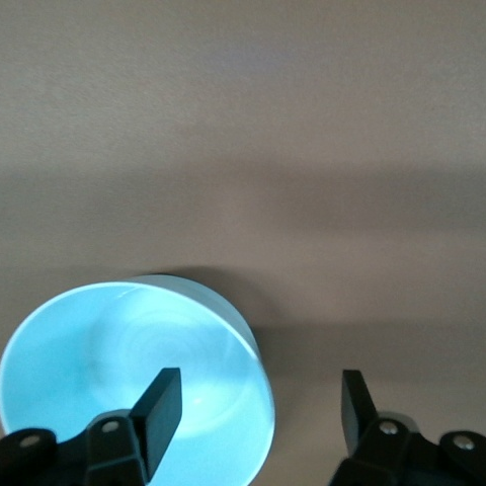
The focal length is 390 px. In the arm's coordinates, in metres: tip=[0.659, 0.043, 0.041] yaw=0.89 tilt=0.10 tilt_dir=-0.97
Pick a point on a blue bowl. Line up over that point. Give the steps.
Blue bowl: at (81, 358)
Where the gripper would land: (264, 387)
Offset right in the picture ≈ -0.097 m
Offset up in the picture ≈ -0.005 m (as if seen from straight overhead; perspective puts the point's pixel above the landing spot)
Picture right, in the arm's axes = (cos(yaw), sin(yaw)) = (cos(0.89), sin(0.89)) = (0.629, 0.777)
Picture up, in the arm's axes = (-sin(yaw), cos(yaw)) = (-0.777, 0.629)
Move = offset right × picture right + offset up × picture up = -0.097 × (0.629, 0.777) + (-0.005) × (-0.777, 0.629) = (-0.057, -0.079) m
Target = tip + move = (0.659, 0.043) + (-0.057, -0.079) = (0.602, -0.036) m
Distance to move = √((-0.057)² + (-0.079)²) = 0.097 m
Lined up already (within 0.02 m)? 0.097 ≥ 0.02, so no
